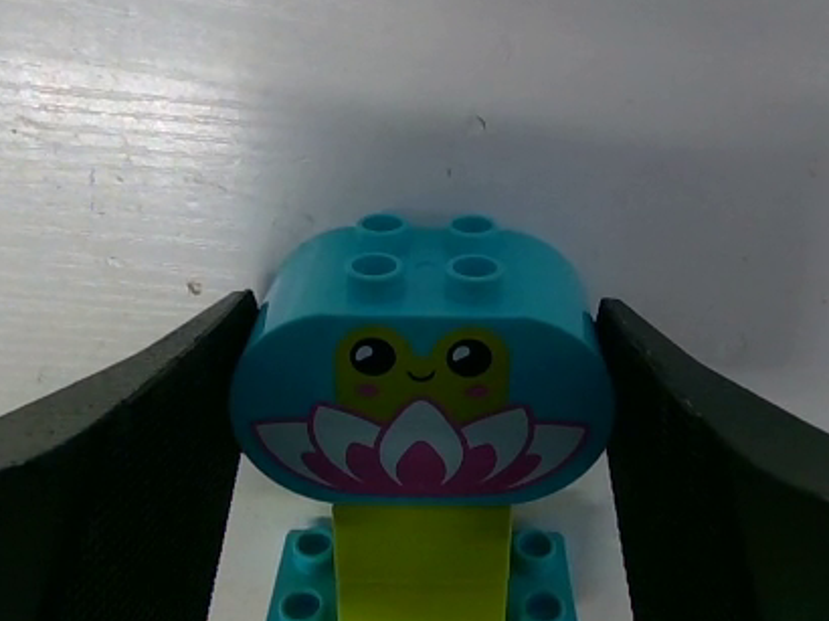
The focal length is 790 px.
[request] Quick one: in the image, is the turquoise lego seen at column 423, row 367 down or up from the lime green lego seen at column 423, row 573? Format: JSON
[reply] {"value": "up"}
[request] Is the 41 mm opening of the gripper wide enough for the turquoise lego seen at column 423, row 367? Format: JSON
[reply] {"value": false}
